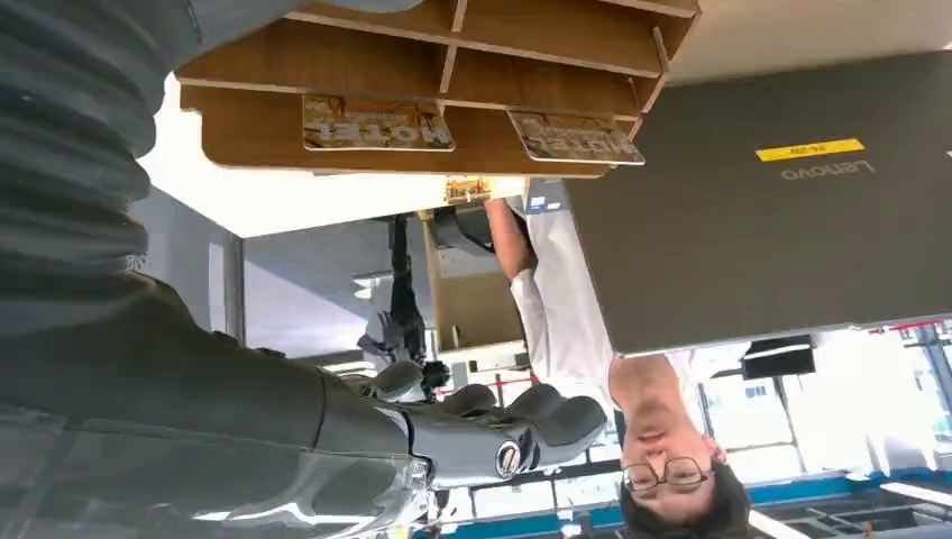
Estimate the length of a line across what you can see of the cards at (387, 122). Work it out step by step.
Actual span ≈ 5.6 cm
Endpoints: (302, 121), (445, 123)
Apparent span = √((445 − 302)² + (123 − 121)²) = 143 px
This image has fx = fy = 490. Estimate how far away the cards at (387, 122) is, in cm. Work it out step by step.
Depth = focal length × actual span / apparent span = 490 × 5.6 / 143 = 19.2 cm
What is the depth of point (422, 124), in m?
0.195
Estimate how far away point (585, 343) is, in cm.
101.2
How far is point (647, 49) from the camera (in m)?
0.222
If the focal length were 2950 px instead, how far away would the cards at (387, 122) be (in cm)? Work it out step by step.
Depth = focal length × actual span / apparent span = 2950 × 5.6 / 143 = 115.5 cm
